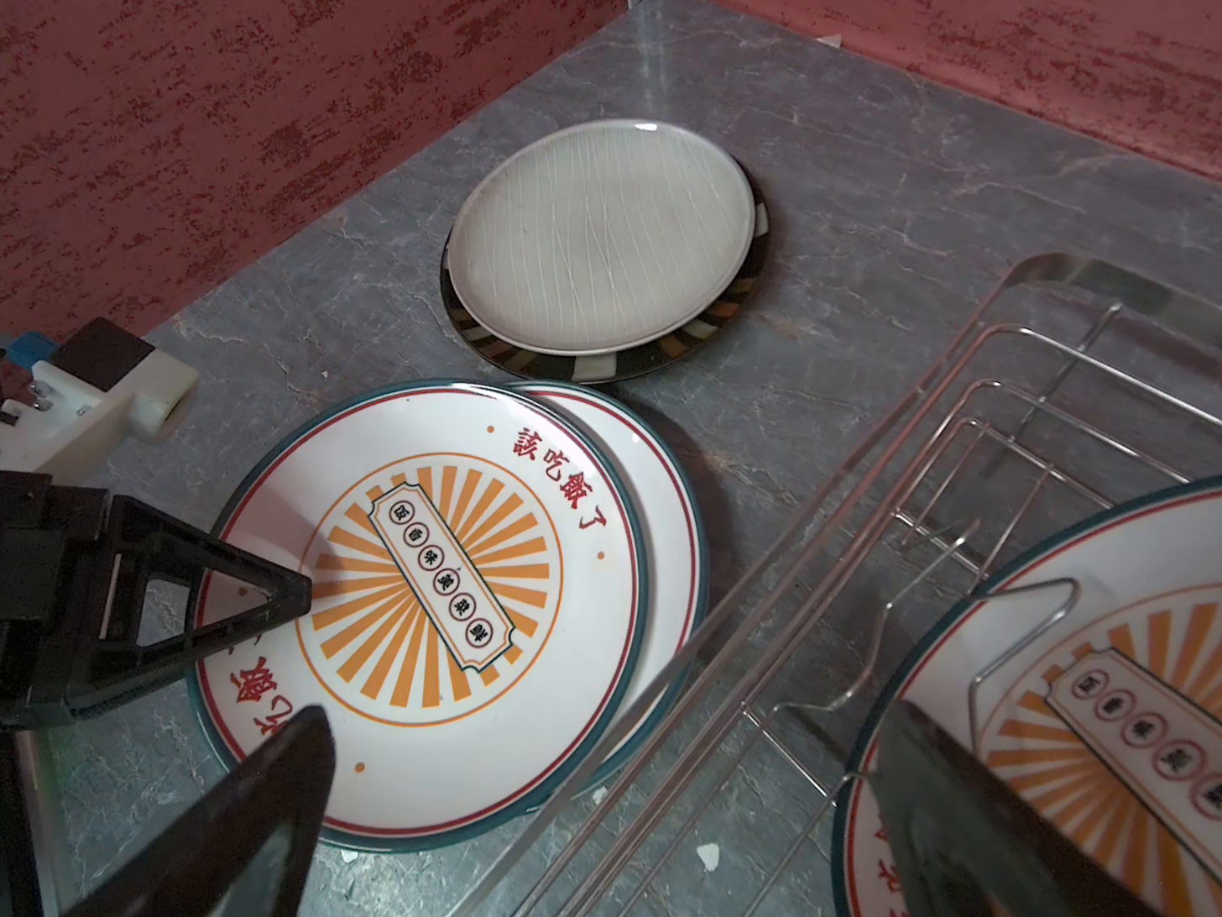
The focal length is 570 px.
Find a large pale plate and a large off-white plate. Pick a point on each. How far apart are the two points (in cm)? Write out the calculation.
Large pale plate: pixel (456, 468), depth ≈ 31.1 cm
Large off-white plate: pixel (602, 234), depth ≈ 39.5 cm
Gap across the image ≈ 16.7 cm
Depth gap = 39.5 - 31.1 = 8.4 cm
Total distance = √(gap across the image² + depth gap²) = √(16.7² + 8.4²) = 18.7 cm
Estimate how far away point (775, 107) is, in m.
0.463
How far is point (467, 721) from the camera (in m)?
0.253
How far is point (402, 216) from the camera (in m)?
0.474
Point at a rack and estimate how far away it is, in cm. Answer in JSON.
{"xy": [1100, 392], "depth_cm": 29.9}
